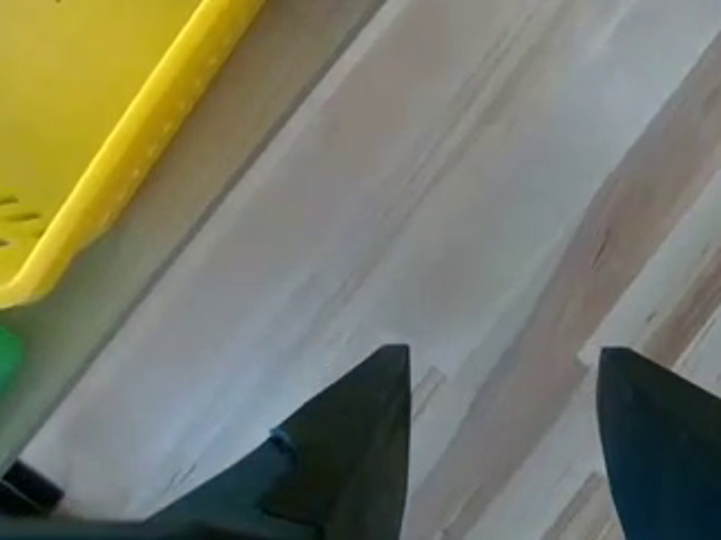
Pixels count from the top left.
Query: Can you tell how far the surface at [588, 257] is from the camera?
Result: 14.4 in
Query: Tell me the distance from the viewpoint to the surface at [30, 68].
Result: 8.8 in
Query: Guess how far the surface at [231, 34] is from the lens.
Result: 7.7 in
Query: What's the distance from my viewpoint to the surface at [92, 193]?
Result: 6.3 in
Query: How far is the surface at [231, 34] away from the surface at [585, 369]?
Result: 10.0 in
